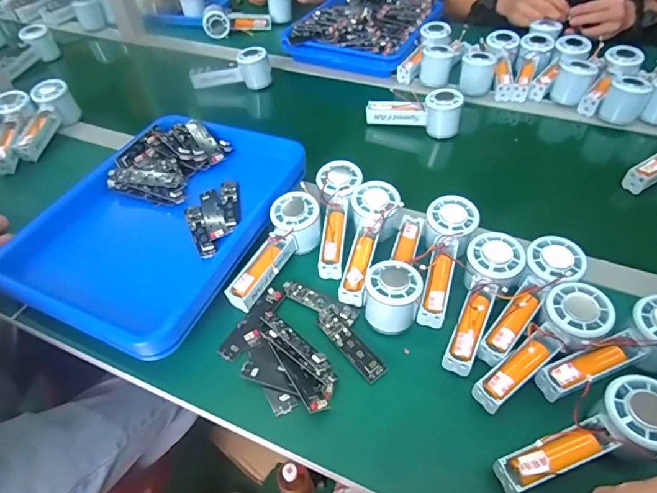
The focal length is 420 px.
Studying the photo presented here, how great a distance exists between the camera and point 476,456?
0.373 m

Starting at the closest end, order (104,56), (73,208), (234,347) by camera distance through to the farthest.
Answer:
(234,347)
(73,208)
(104,56)

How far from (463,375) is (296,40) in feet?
2.278

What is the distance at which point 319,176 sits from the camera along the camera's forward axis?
536 mm

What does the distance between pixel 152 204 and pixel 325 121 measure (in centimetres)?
51.2

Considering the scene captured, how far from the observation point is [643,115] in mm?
671

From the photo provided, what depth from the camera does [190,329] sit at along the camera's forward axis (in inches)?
16.99

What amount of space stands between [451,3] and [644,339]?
3.082ft

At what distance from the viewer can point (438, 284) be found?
46.1 cm

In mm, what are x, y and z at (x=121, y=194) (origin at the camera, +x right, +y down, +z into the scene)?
(-277, -69, 563)

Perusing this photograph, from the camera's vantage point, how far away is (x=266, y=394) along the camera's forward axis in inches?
16.05

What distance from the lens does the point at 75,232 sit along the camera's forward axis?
1.718ft

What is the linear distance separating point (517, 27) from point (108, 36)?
93.8 centimetres

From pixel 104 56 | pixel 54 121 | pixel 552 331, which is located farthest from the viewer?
pixel 104 56

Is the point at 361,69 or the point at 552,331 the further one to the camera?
the point at 361,69

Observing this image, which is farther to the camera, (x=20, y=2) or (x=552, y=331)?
(x=20, y=2)

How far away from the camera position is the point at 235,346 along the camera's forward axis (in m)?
0.446

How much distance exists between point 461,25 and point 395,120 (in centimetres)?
49.8

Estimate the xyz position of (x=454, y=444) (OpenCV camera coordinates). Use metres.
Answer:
(0.114, 0.179, 0.381)

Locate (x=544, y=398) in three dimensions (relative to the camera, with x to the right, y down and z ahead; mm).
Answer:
(206, 145, 400)

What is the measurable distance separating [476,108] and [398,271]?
0.483 metres

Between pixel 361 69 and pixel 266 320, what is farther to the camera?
pixel 361 69

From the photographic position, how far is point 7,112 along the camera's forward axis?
680mm
